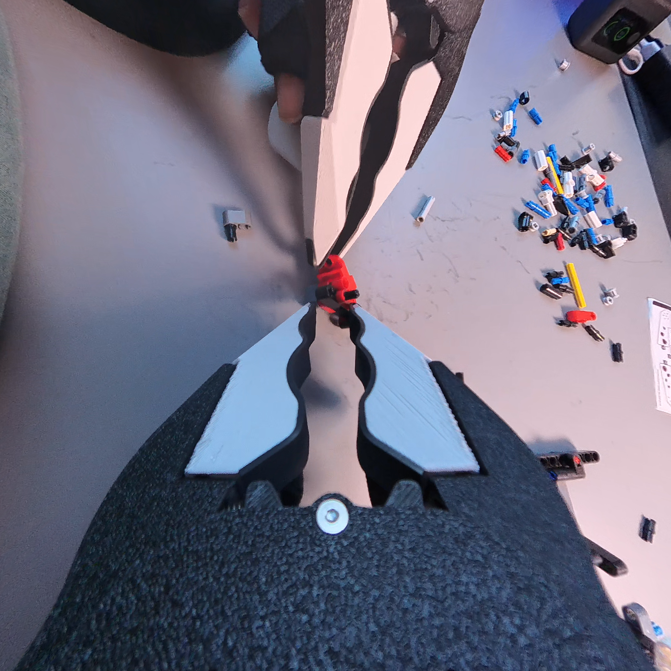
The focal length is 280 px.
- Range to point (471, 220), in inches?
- Point (471, 220) is at a depth of 8.7 inches.
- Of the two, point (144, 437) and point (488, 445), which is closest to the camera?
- Between point (144, 437) and point (488, 445), the one closer to the camera is point (488, 445).
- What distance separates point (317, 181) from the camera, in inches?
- The distance between the lens and point (317, 181) is 4.8 inches.
